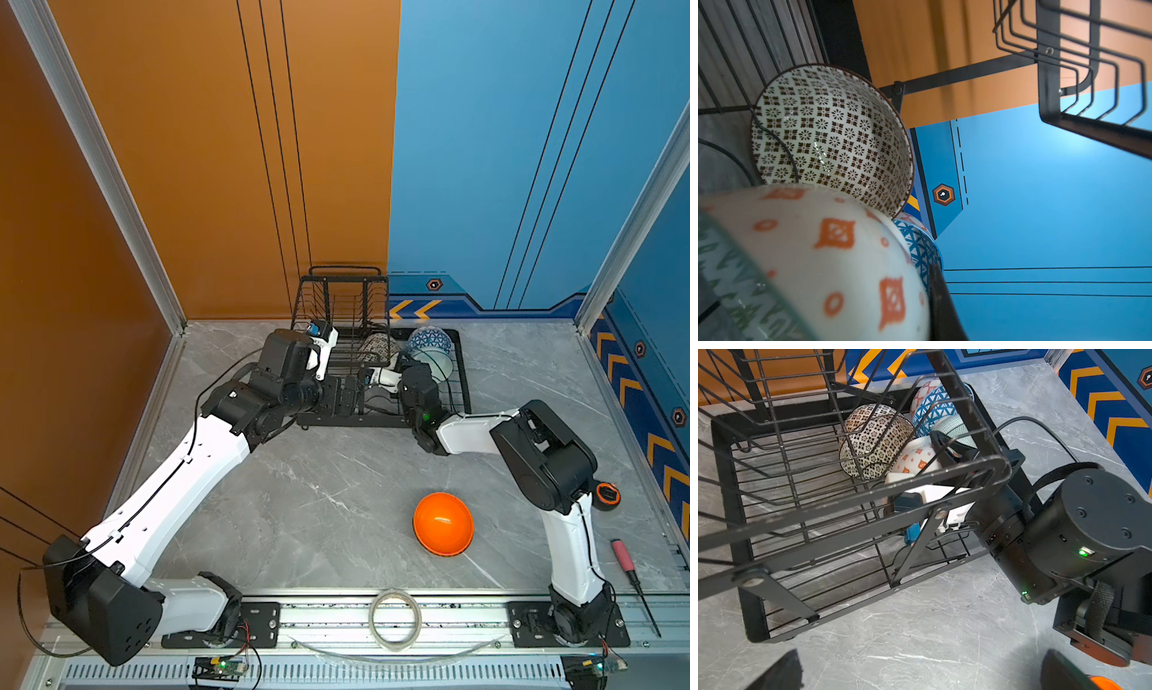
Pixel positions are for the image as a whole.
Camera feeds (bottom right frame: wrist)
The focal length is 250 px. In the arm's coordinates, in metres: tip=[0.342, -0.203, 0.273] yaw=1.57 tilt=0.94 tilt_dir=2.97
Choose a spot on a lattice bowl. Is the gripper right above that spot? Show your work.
Lattice bowl: at (873, 439)
Going straight down, the gripper lands at: (877, 657)
Gap right in the image ≈ -0.028 m
Gap up in the image ≈ 0.245 m
Image right, in the arm's axes = (cos(yaw), sin(yaw)) = (cos(1.57), sin(1.57)) = (0.001, 1.000)
Image up, in the arm's axes = (-sin(yaw), cos(yaw)) = (-1.000, 0.001)
Move = gap right × image right + gap up × image up = -0.028 × (0.001, 1.000) + 0.245 × (-1.000, 0.001) = (-0.245, -0.028) m
Goal = tip + move = (0.342, -0.203) + (-0.245, -0.028) = (0.097, -0.231) m
Distance to move = √((-0.245)² + (-0.028)²) = 0.247 m
Lined up (within 0.02 m)? 0.247 ≥ 0.02, so no
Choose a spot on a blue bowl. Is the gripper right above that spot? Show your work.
Blue bowl: at (935, 412)
Going straight down, the gripper lands at: (877, 657)
Gap right in the image ≈ 0.061 m
Gap up in the image ≈ 0.311 m
Image right, in the arm's axes = (cos(yaw), sin(yaw)) = (cos(1.57), sin(1.57)) = (0.001, 1.000)
Image up, in the arm's axes = (-sin(yaw), cos(yaw)) = (-1.000, 0.001)
Move = gap right × image right + gap up × image up = 0.061 × (0.001, 1.000) + 0.311 × (-1.000, 0.001) = (-0.311, 0.061) m
Goal = tip + move = (0.342, -0.203) + (-0.311, 0.061) = (0.031, -0.142) m
Distance to move = √((-0.311)² + 0.061²) = 0.317 m
Lined up (within 0.02 m)? 0.317 ≥ 0.02, so no
